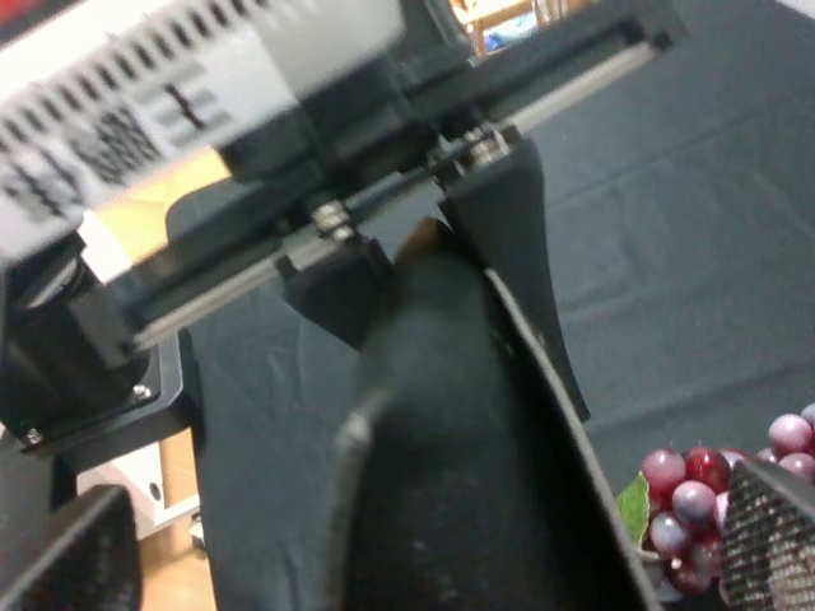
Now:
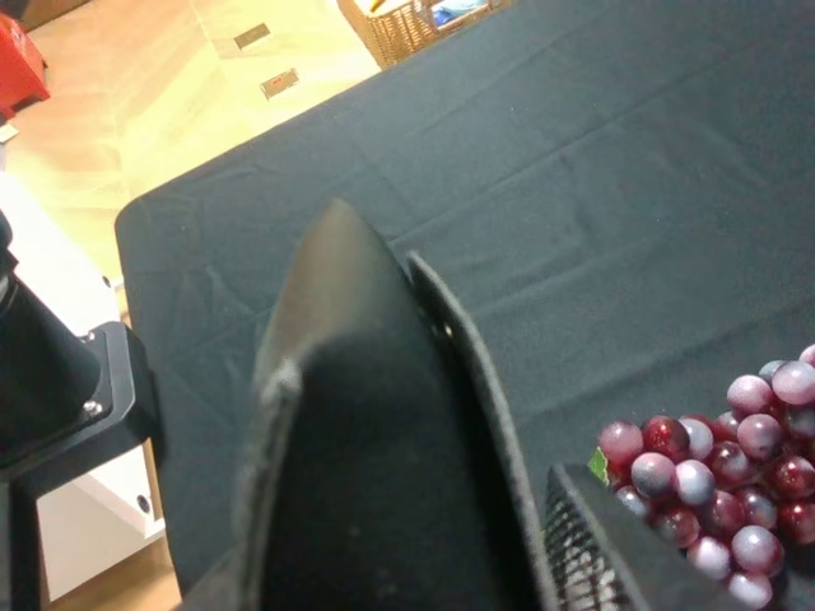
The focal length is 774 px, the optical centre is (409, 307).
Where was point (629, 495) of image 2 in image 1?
[668, 521]
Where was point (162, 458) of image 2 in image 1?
[201, 445]
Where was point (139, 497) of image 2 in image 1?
[151, 484]
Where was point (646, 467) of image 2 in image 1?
[687, 495]
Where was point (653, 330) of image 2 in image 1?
[694, 364]
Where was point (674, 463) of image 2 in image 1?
[715, 494]
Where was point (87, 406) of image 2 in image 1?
[136, 390]
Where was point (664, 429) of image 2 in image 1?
[707, 460]
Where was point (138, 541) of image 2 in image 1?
[148, 527]
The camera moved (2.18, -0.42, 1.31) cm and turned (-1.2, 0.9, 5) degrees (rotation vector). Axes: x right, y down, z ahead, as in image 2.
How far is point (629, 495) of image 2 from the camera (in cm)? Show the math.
In image 1: (668, 521)
Lens distortion: small
Without the rotation = (668, 521) rotated by (1.2, -0.9, -5) degrees = (670, 480)
Shift in x = 670 − 629 = 41 px
Pixels from centre = 670 − 409 = 261 px
Depth = (focal length × move right − pixels from centre × move ahead) / shift = (774 × 2.18 − 261 × 1.31) / 41 = (1687.32 − 341.91) / 41 = 1345.41 / 41 = 32.8 cm
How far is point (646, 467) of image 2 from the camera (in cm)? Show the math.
In image 1: (687, 495)
Lens distortion: small
Without the rotation = (687, 495) rotated by (1.2, -0.9, -5) degrees = (687, 453)
Shift in x = 687 − 646 = 41 px
Pixels from centre = 687 − 409 = 278 px
Depth = (focal length × move right − pixels from centre × move ahead) / shift = (774 × 2.18 − 278 × 1.31) / 41 = (1687.32 − 364.18) / 41 = 1323.14 / 41 = 32.3 cm
